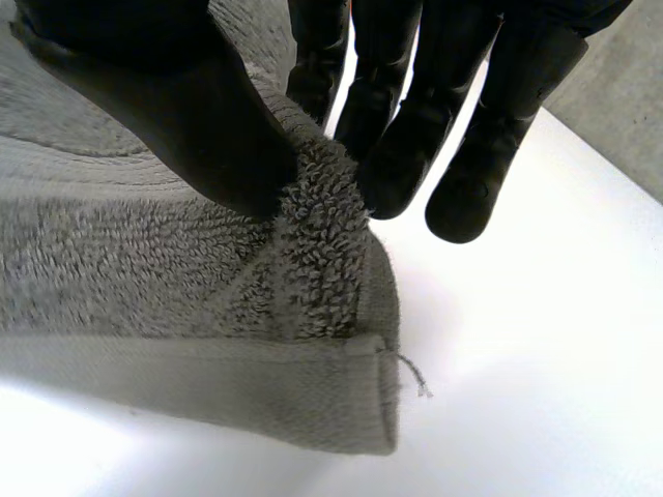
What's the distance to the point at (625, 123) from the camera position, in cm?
Somewhere near 55.1 cm.
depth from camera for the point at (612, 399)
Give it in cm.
Estimated at 27.3 cm.
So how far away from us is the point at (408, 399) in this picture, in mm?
The camera is 223 mm from the point at (408, 399).
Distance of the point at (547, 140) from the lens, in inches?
Roughly 21.0 in from the viewpoint.
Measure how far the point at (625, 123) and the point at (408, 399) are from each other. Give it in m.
Around 0.548 m.
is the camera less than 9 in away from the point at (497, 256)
no
